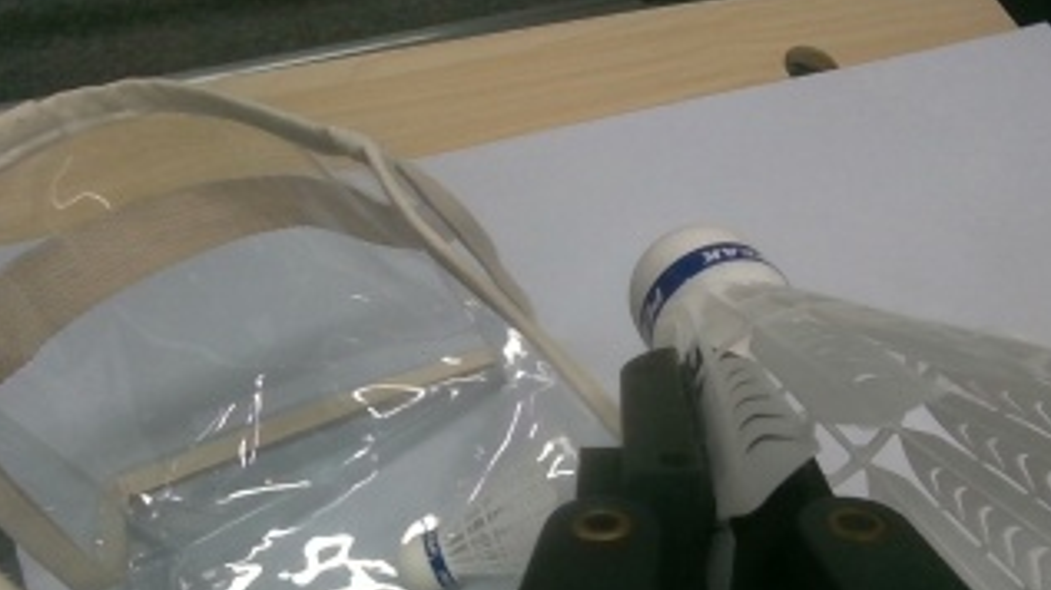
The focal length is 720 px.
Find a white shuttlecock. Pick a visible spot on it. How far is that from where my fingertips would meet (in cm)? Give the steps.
Where the fingertips would meet: pixel (678, 412), depth ≈ 11.4 cm
White shuttlecock: pixel (479, 545), depth ≈ 31.1 cm
Ahead = object depth - fingertip depth = 31.1 - 11.4 = 19.7 cm
Right of the fingertips ≈ -7.0 cm
Down from the fingertips ≈ 7.0 cm
Distance = √(ahead² + right² + down²) = √(19.7² + (-7.0)² + 7.0²) = 22.0 cm
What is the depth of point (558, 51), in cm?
50.4
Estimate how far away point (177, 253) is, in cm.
24.1
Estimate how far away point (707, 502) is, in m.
0.082
